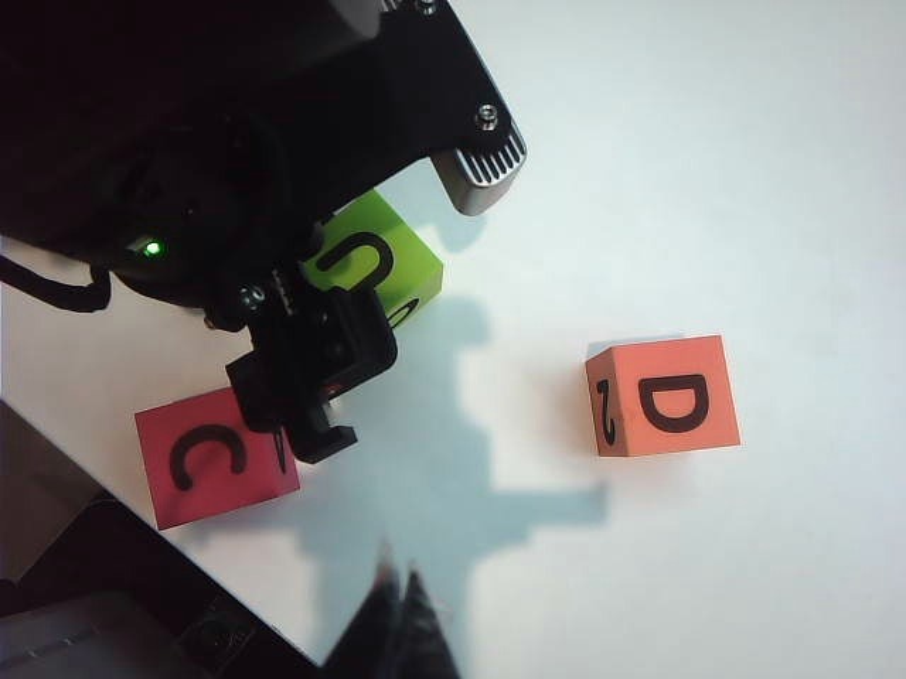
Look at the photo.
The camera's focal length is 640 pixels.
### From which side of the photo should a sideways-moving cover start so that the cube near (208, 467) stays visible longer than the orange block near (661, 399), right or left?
right

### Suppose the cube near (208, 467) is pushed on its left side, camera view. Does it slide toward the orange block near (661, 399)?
yes

